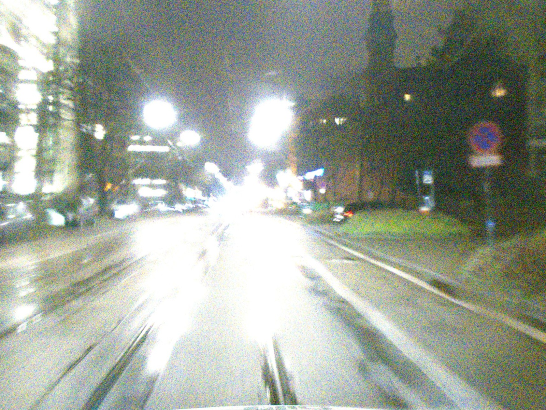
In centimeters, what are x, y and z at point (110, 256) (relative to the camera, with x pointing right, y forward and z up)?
(-426, 1439, -129)

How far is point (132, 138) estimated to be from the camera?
1754 inches

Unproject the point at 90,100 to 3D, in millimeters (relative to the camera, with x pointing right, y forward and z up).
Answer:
(-10826, 32470, 5891)

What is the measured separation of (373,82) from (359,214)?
16006mm

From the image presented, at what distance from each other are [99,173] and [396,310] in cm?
3014

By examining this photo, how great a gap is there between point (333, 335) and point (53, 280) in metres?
6.31

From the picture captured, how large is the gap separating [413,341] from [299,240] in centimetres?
1511

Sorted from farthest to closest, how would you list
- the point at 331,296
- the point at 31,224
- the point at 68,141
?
1. the point at 68,141
2. the point at 31,224
3. the point at 331,296

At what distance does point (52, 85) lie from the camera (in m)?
24.2

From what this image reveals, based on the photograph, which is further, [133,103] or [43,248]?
[133,103]

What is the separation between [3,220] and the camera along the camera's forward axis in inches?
760

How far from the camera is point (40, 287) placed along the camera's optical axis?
9545mm

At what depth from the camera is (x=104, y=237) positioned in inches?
876

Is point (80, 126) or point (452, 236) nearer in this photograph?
point (452, 236)

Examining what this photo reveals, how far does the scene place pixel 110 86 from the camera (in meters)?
33.7

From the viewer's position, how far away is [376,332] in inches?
262

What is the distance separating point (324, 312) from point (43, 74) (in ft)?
68.3

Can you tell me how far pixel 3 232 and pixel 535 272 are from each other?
16251 millimetres

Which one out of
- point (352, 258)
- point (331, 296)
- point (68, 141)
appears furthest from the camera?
point (68, 141)

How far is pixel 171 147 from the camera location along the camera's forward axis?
6605 centimetres

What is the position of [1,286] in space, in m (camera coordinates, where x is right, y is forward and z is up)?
(-4.79, 9.60, -1.37)

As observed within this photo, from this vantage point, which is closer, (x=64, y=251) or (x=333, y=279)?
(x=333, y=279)

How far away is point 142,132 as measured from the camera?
4423cm
